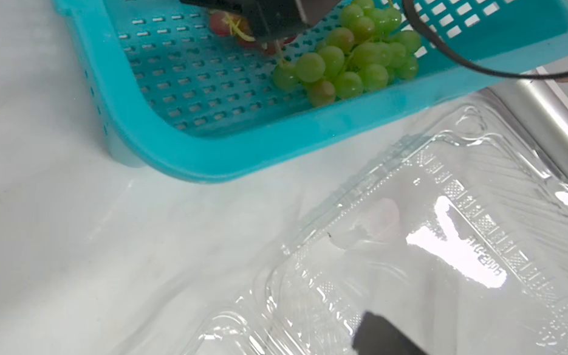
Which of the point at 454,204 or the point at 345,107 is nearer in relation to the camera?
the point at 345,107

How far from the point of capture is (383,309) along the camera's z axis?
0.290 m

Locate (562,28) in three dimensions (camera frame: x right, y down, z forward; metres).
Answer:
(0.174, -0.095, 0.322)

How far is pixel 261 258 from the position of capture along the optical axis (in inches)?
9.73

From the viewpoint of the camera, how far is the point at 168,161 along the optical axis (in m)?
0.113

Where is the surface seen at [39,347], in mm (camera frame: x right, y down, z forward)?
(-103, 69, 164)

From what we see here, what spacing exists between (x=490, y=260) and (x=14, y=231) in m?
0.332

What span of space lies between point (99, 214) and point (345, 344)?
15.5cm

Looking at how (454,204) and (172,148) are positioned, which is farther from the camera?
(454,204)

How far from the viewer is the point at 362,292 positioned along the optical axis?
0.285 meters

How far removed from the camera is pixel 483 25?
0.355 meters

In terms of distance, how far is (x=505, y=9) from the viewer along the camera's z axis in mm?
344

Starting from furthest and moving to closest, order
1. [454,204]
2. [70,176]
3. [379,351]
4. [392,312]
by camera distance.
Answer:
[454,204]
[392,312]
[70,176]
[379,351]

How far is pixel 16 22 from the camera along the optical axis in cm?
19.2

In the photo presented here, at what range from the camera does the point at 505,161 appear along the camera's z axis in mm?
433

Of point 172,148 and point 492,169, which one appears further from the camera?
point 492,169

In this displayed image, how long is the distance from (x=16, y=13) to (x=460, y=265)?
1.103 feet

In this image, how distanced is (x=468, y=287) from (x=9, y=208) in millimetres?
304

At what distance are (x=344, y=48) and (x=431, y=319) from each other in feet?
0.565

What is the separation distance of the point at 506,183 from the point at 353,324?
0.718 feet

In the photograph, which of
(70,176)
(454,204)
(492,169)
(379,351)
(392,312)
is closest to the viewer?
(379,351)

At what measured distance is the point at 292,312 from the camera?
0.817 ft

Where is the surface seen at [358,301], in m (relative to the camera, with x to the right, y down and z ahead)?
(0.038, 0.067, 0.280)
